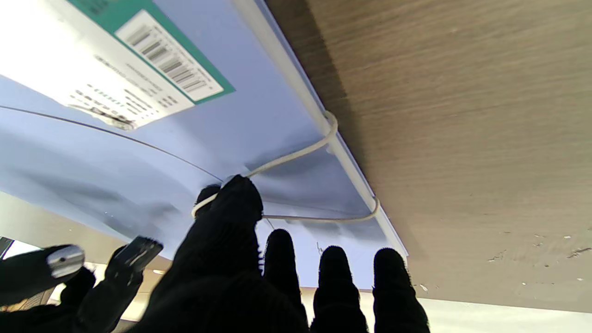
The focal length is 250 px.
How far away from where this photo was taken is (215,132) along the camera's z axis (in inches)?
4.40

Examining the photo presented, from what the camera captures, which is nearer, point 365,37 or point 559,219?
point 365,37

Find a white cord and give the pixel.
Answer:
[295, 155]

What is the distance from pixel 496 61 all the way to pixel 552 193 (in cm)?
10.1

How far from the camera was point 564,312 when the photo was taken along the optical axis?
32.4cm

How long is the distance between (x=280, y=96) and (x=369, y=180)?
81 mm

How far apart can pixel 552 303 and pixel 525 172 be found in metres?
0.324

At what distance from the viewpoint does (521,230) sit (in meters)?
0.168

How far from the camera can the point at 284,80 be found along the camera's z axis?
0.282 feet

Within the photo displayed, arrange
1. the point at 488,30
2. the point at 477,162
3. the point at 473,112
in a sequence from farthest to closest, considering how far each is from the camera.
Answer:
the point at 477,162 > the point at 473,112 > the point at 488,30

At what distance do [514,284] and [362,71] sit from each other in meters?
0.324

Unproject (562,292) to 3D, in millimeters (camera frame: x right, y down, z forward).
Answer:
(294, 129, 262)

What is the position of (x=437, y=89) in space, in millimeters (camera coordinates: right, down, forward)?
(55, -30, 92)

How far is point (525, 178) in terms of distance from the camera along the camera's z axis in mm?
124

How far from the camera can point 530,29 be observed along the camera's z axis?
0.070 metres

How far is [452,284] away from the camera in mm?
306

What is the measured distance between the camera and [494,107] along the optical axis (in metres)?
0.094

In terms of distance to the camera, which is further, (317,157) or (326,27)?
(317,157)
